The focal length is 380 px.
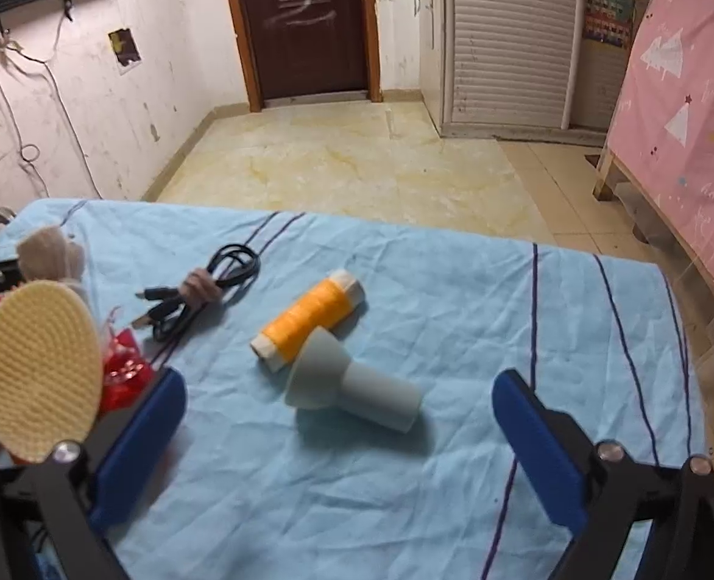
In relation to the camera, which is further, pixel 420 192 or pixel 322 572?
pixel 420 192

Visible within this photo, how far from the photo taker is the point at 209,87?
215.6 centimetres

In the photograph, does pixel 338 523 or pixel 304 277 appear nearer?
pixel 338 523

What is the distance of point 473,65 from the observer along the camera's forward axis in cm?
156.2

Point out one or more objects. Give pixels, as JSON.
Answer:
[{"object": "orange thread spool", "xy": [311, 314]}]

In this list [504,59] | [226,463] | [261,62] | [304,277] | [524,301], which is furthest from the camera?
[261,62]

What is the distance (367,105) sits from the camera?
224.5 centimetres

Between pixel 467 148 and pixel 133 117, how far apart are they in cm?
167.4

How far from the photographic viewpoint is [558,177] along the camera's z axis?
158.2 cm

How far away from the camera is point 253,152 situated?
75.08 inches

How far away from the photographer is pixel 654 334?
15.4 cm

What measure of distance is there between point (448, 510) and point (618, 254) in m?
1.509

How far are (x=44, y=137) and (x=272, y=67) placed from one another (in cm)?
168.6

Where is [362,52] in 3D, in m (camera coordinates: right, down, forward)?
(0.051, -1.539, 2.094)

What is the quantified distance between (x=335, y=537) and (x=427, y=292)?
11.9 cm

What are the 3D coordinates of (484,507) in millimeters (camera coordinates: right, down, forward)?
(47, 80, 116)

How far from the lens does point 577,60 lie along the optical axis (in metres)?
1.453

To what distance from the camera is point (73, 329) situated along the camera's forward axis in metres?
0.121
